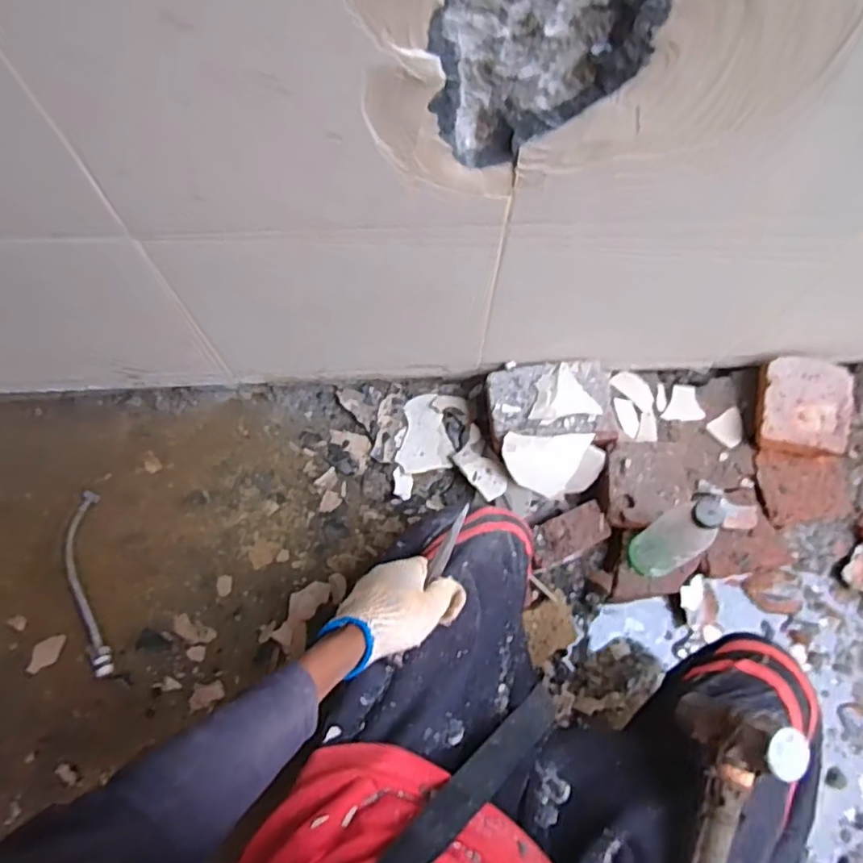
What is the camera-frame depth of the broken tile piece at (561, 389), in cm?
80.1
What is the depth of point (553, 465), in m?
0.791
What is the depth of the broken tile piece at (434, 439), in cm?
87.6
